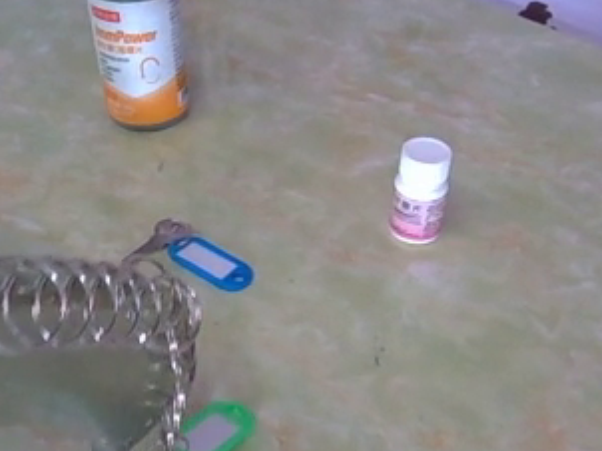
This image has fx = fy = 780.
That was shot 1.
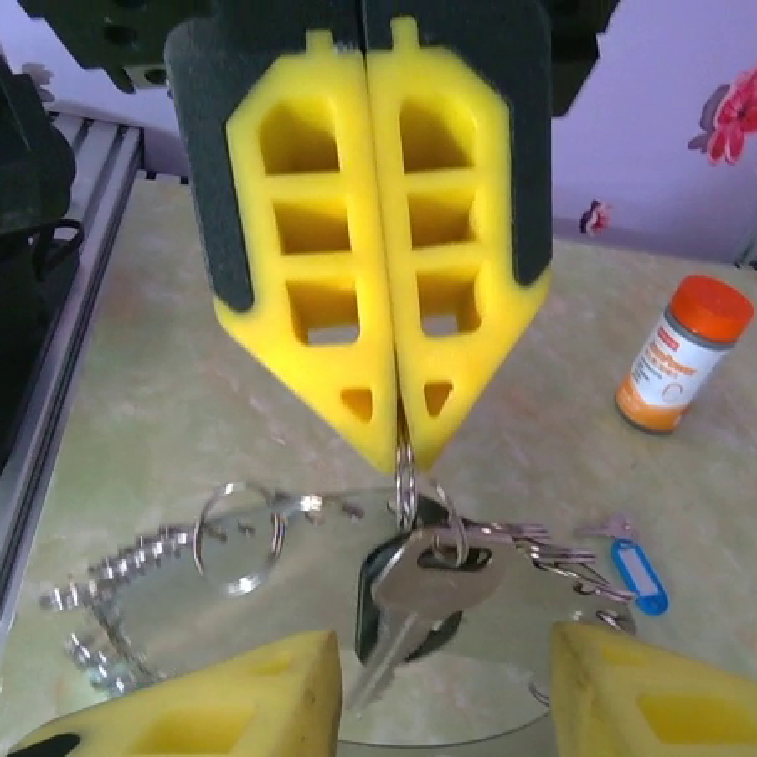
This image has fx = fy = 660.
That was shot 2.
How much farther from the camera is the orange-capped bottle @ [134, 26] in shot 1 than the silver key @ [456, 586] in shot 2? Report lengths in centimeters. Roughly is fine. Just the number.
33
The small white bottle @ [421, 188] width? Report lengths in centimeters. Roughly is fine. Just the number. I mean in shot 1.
3
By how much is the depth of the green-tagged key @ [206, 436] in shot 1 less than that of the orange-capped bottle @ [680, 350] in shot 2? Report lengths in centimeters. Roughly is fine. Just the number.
11
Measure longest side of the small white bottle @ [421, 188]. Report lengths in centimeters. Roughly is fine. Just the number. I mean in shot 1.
6
